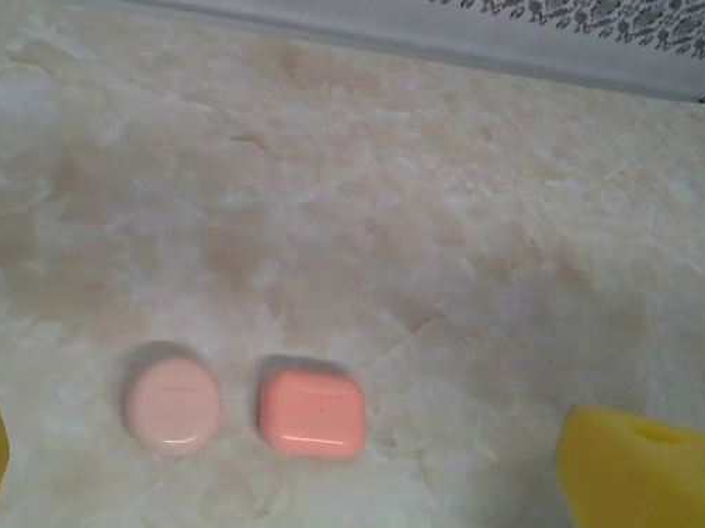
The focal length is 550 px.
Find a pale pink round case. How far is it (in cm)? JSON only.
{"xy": [172, 400], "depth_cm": 27.7}
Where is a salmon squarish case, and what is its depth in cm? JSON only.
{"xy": [312, 412], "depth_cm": 29.6}
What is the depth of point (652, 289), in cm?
46.2
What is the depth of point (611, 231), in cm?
48.3
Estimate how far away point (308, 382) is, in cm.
30.3
